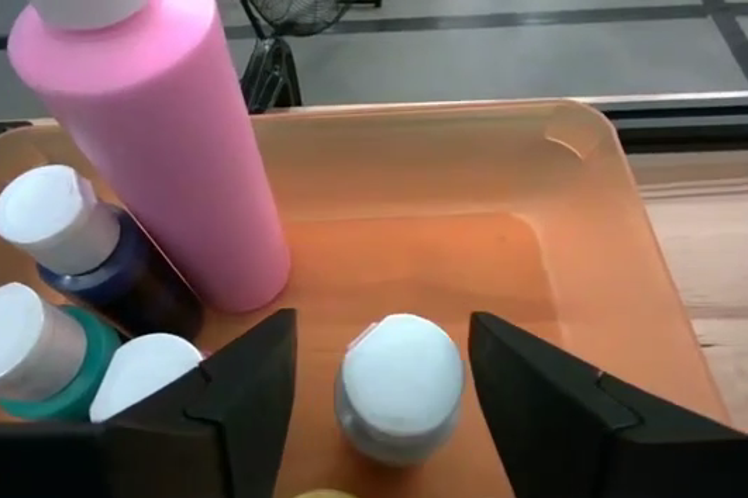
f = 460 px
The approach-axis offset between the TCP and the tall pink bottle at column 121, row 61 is 0.8 centimeters.
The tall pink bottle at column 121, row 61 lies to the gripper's left.
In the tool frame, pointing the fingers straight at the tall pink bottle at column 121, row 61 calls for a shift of 5.6 centimeters left and 6.2 centimeters up.
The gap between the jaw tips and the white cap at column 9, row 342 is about 9.0 centimeters.
